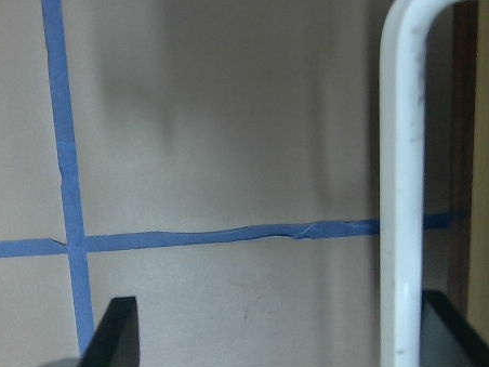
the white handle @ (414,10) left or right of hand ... right
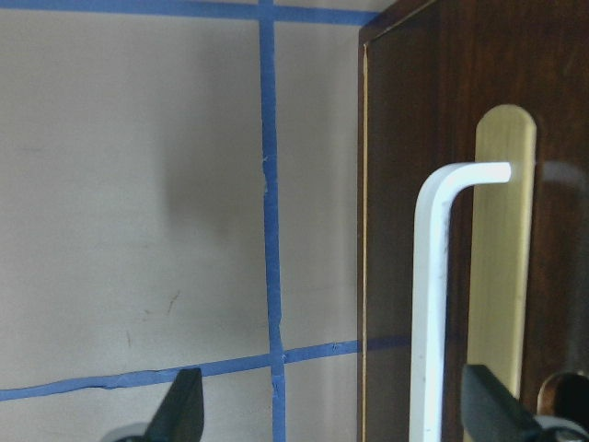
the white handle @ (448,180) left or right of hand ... right
